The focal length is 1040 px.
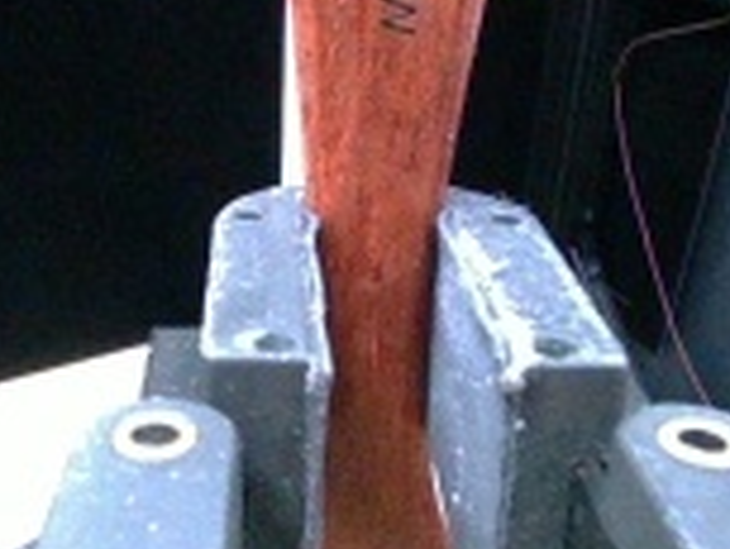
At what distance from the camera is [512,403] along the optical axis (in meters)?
0.075

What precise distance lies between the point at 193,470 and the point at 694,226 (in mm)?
1527

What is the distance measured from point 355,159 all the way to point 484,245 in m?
0.014

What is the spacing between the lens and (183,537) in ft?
0.199

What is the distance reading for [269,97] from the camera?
1310 mm

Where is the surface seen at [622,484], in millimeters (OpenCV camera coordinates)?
(17, 14, 71)

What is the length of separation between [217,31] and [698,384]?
87.5 centimetres

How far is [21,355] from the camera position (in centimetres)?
128.1

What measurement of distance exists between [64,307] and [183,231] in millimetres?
179

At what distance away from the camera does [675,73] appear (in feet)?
4.672

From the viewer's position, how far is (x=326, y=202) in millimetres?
95

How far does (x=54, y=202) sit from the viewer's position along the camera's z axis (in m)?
1.208

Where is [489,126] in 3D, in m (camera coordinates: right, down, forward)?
(0.172, -0.211, 1.481)

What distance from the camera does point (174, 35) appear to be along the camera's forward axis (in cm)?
119.2

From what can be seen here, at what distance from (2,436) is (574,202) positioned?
1.070 metres

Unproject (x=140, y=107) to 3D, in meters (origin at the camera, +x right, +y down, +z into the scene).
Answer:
(-0.269, -0.200, 1.212)

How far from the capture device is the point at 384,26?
0.286 feet
